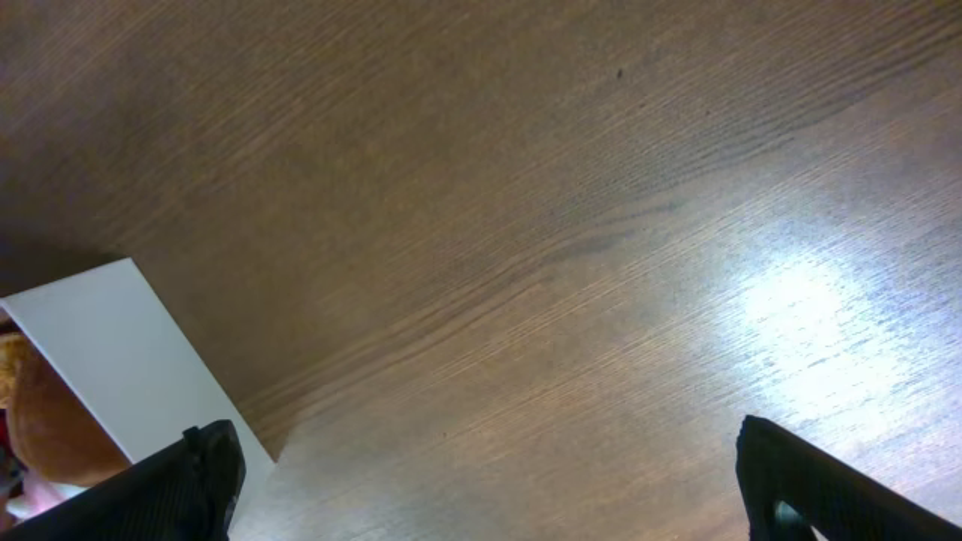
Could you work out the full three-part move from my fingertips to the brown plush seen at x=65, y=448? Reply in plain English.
Shift 0.260 m to the left, 0.159 m down and 0.156 m forward.

